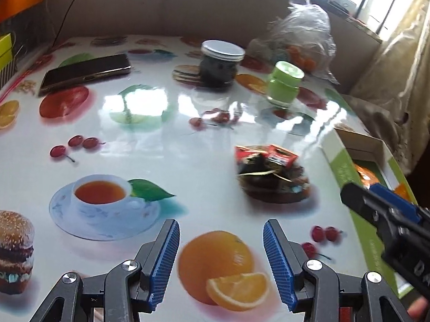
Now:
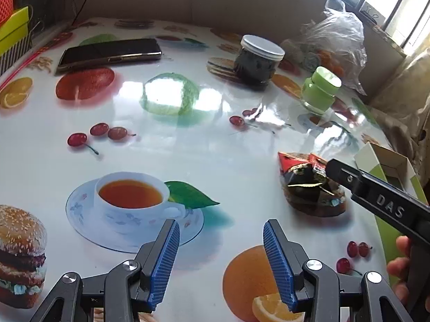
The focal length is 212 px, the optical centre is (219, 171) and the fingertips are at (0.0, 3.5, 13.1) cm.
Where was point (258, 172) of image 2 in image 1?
[214, 165]
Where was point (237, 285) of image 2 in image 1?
[192, 268]
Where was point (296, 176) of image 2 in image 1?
[247, 165]
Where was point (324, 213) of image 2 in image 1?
[283, 199]
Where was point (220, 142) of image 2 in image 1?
[179, 142]
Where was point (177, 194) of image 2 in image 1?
[138, 189]
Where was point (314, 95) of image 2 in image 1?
[277, 89]
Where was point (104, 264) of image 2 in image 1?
[77, 250]
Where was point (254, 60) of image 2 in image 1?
[215, 64]
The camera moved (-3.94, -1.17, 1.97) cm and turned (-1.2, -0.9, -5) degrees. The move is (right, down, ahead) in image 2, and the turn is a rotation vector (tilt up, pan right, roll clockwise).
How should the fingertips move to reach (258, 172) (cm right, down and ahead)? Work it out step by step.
Same point in image 1: (214, 165)
Lens distortion: small
Corrected for the turn = (214, 165) rotated by (1.2, 0.9, 5) degrees = (218, 160)
Disparity in x = 218 − 258 = -40 px
Pixels from centre = 218 − 219 = -1 px
Depth = (focal length × move right − pixels from centre × move ahead) ÷ disparity = (212 × (-3.94) − (-1) × 1.97) ÷ (-40) = (-835.28 − (-1.97)) ÷ (-40) = -833.31 ÷ (-40) = 20.8 cm
Right of the camera = (x − centre x) × depth ÷ focal length = (258 − 219) × 20.8 ÷ 212 = 3.8 cm
Down from the camera = (y − centre y) × depth ÷ focal length = (172 − 171) × 20.8 ÷ 212 = 0.1 cm
From the fingertips = (right, down, depth) − fingertips = (3.8, 0.1, 20.8) − (0.0, 3.5, 13.1) = (3.8, -3.4, 7.7) cm
Between the fingers? no
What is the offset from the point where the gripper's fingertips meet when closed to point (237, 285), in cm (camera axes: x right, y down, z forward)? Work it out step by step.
Same point in image 1: (192, 268)
Lens distortion: too large to triangulate
Depth ≈ 13.8 cm
Right of the camera ≈ 1.3 cm
Down from the camera ≈ 8.4 cm
From the fingertips = (right, down, depth) − fingertips = (1.3, 8.4, 13.8) − (0.0, 3.5, 13.1) = (1.3, 4.9, 0.7) cm
Between the fingers? no
